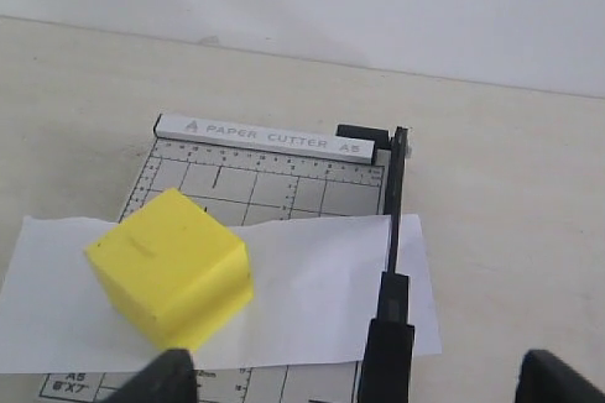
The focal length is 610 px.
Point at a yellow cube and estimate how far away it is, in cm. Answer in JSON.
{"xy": [171, 267], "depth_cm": 32.2}
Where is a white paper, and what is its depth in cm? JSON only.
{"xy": [317, 267], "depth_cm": 39.3}
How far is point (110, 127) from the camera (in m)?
0.515
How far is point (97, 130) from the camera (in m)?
0.513
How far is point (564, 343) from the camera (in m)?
0.416
